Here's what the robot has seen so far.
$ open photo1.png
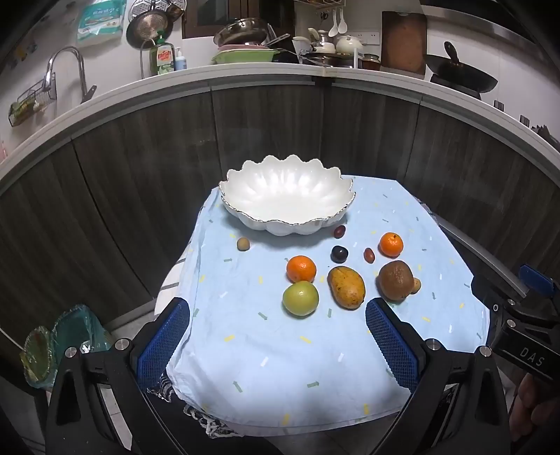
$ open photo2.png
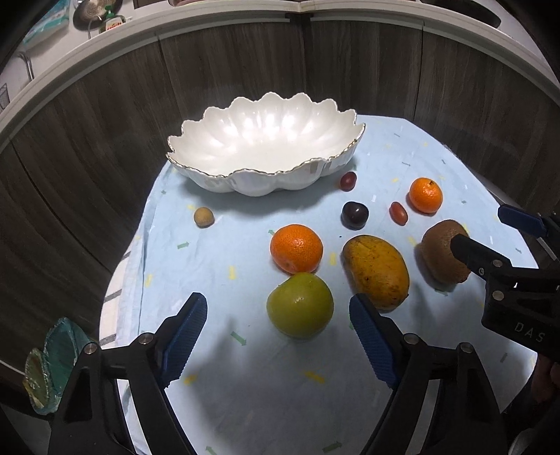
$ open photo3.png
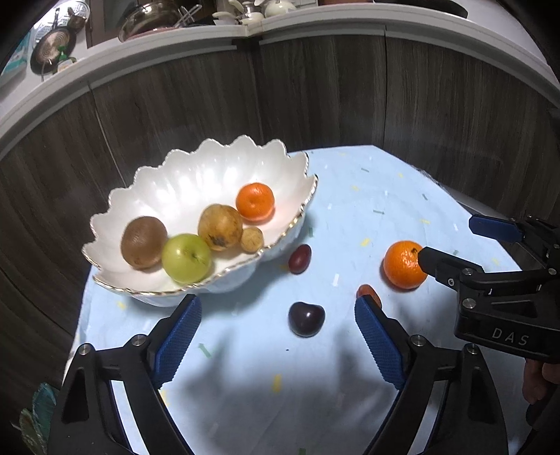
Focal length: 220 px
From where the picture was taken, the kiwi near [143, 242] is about 19cm away.
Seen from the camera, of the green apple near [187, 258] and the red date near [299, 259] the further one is the red date.
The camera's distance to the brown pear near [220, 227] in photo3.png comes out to 19cm.
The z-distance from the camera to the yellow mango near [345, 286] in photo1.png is 28cm.
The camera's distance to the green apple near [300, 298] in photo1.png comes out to 26cm.
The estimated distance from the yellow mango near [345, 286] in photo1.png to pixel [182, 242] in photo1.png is 58cm.
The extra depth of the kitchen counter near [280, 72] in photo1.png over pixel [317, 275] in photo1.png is 18cm.
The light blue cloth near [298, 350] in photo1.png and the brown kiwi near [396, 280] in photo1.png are 17cm apart.
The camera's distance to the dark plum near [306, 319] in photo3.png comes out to 15cm.
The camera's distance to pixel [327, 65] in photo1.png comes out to 93cm.
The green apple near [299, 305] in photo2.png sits 13cm from the camera.
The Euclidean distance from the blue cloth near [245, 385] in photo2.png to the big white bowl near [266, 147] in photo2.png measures 34cm.
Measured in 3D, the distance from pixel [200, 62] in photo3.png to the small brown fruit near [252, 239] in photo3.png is 49cm.
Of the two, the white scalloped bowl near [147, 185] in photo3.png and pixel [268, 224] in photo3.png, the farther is the white scalloped bowl near [147, 185] in photo3.png.
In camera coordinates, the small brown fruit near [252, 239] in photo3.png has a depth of 21cm.
